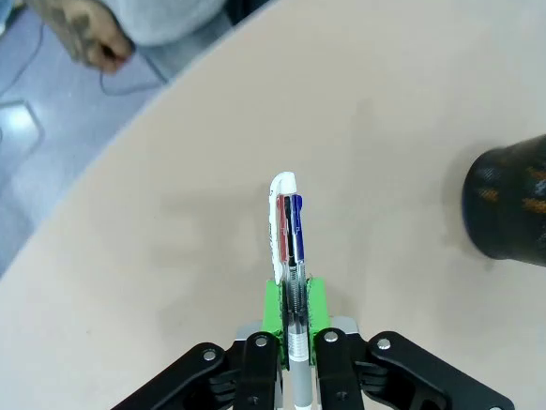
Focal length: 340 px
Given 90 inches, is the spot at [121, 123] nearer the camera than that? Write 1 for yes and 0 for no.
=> 1
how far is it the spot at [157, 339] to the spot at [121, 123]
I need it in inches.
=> 45.2 inches
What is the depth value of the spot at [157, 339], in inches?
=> 8.6 inches
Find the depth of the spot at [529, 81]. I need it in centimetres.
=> 20.5 centimetres
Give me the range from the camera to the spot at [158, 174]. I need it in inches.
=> 8.6 inches
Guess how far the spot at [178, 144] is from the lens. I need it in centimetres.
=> 21.9 centimetres
